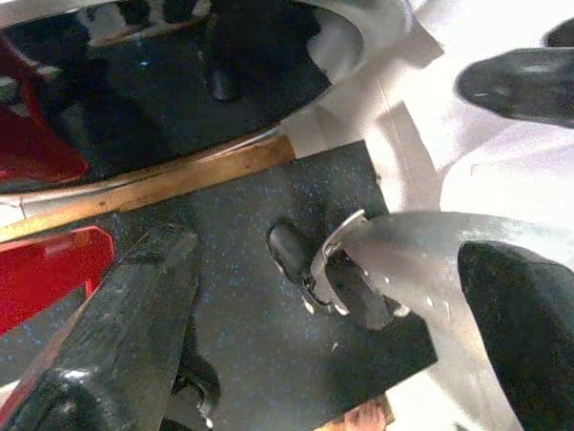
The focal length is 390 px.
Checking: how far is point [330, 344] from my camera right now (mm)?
713 millimetres
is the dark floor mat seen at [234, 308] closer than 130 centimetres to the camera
Yes
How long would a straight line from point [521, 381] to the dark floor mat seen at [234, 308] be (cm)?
63.2 centimetres
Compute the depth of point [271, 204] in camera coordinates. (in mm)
695 millimetres
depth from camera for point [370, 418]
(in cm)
73.6 centimetres
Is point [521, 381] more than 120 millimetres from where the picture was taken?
No
